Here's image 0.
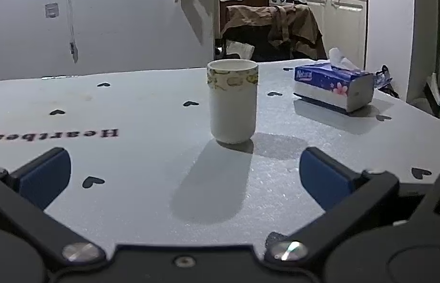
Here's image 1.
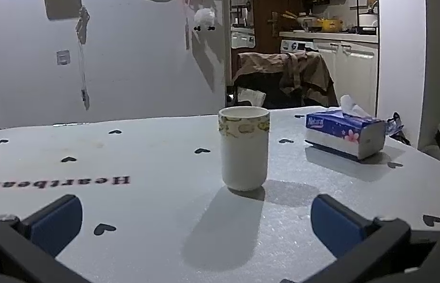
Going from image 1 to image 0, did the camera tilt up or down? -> down
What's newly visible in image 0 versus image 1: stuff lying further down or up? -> down
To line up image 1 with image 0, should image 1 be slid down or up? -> up
